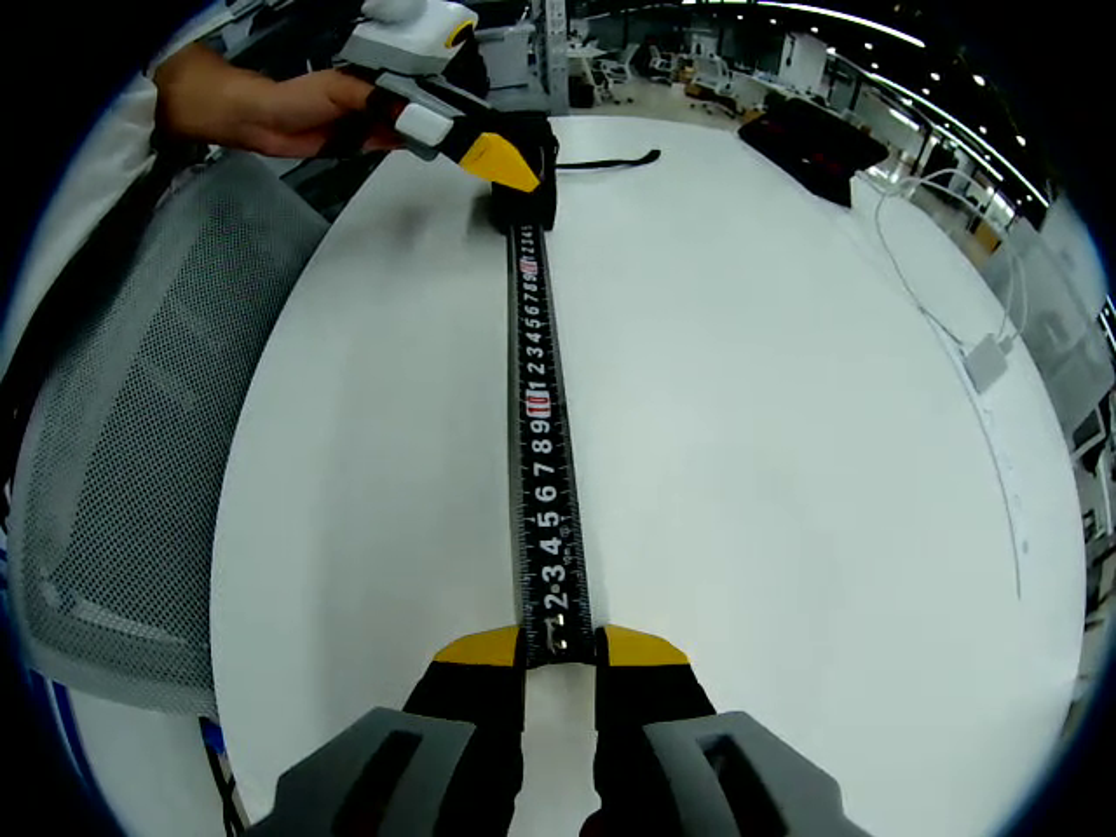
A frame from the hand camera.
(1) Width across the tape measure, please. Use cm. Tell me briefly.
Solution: Just about 2.3 cm.
